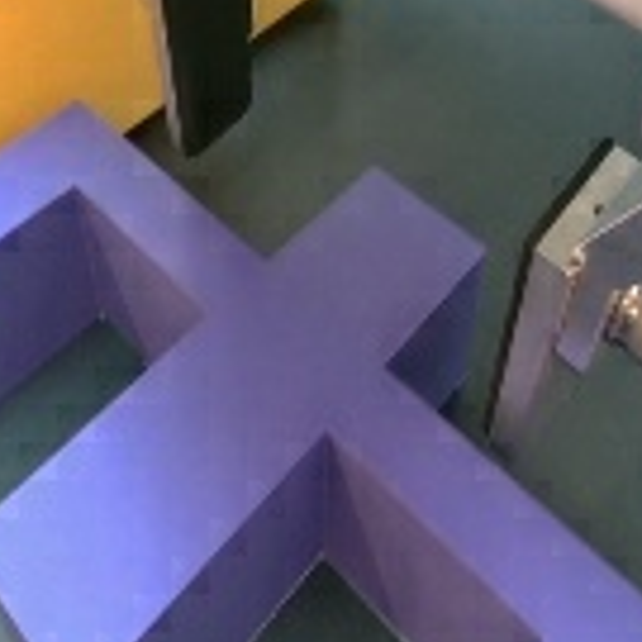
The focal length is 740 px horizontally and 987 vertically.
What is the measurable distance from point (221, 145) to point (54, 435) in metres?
0.09

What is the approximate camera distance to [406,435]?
4.95 inches

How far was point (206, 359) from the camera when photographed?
0.13 meters

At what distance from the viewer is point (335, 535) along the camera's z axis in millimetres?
139

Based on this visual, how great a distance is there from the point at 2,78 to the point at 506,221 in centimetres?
13.0

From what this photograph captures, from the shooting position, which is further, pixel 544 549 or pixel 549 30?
pixel 549 30

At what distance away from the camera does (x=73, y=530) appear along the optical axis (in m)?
0.11

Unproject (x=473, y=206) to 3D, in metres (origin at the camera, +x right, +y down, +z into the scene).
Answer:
(0.042, -0.023, 0.206)

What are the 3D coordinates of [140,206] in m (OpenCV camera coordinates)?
(-0.038, -0.018, 0.156)

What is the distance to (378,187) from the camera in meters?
0.16

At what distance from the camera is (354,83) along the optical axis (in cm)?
23.7

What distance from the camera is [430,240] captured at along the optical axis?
0.15 meters

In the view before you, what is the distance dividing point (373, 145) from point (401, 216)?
0.07 metres

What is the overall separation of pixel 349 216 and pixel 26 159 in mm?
72

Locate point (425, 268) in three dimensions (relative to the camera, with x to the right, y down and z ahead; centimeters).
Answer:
(2.1, -0.8, 14.8)

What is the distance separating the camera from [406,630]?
13.5 centimetres

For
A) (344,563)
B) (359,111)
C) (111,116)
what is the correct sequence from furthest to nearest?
(359,111) → (111,116) → (344,563)

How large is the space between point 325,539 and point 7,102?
0.367ft

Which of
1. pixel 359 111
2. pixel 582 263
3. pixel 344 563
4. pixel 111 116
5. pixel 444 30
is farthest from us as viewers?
pixel 444 30

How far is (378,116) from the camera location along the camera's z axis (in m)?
0.23

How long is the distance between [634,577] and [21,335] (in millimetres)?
135

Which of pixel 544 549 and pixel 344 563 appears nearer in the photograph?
pixel 544 549

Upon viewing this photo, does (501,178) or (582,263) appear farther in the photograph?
(501,178)
